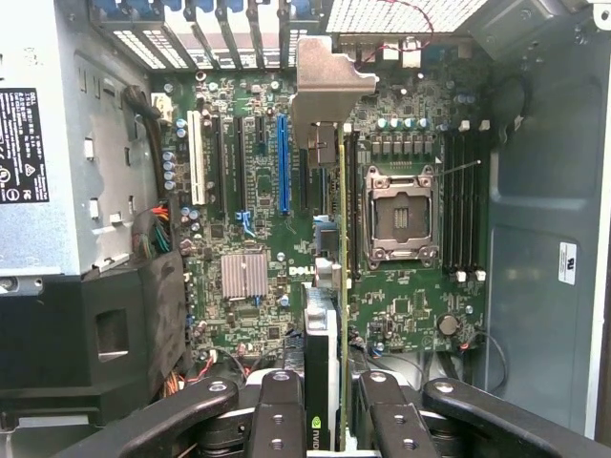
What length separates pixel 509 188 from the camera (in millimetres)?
349

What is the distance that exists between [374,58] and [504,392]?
341 mm

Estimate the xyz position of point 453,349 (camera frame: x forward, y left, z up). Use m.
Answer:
(0.397, -0.158, -0.124)

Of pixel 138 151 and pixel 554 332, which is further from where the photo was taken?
pixel 138 151

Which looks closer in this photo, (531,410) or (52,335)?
(52,335)

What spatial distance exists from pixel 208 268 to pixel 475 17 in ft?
1.040

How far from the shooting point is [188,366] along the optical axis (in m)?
0.369

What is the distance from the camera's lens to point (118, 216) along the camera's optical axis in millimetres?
279

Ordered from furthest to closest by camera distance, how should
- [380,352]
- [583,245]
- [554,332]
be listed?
[380,352] → [554,332] → [583,245]

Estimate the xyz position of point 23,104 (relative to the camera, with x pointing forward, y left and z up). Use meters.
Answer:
(0.209, 0.159, 0.073)

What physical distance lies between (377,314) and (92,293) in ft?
0.865

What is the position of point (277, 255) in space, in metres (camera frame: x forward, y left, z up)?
(0.372, 0.027, -0.022)

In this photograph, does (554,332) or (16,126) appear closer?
(16,126)

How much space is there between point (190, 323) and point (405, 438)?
330mm

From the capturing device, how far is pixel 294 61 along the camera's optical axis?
330 millimetres

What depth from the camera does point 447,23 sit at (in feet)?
0.999

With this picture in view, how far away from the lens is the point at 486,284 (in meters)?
0.386

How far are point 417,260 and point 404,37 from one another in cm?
20.8

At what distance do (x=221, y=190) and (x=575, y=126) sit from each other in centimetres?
29.1

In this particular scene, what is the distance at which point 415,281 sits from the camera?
38.5 centimetres

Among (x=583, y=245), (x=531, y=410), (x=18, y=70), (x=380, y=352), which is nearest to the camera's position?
(x=18, y=70)

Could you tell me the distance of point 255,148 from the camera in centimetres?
36.1

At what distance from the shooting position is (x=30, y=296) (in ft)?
0.722
